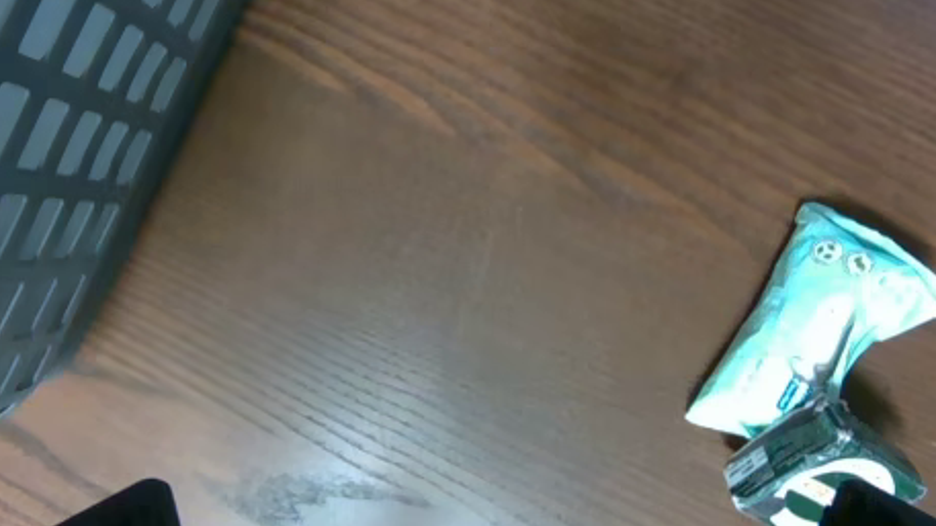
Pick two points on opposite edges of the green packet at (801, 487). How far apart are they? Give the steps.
Actual span ≈ 6.7 cm
Edge pixels: (752, 517), (882, 439)
Span in pixels = √((882 − 752)² + (517 − 439)²) = 152 px
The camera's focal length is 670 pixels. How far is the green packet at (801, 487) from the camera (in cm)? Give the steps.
Depth = focal length × actual span ÷ span in pixels = 670 × 6.7 ÷ 152 = 29.5 cm
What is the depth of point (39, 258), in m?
0.260
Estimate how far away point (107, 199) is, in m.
0.291
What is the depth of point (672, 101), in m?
0.337
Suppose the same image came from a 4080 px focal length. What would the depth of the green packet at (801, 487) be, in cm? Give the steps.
Depth = focal length × actual span ÷ span in pixels = 4080 × 6.7 ÷ 152 = 179.8 cm
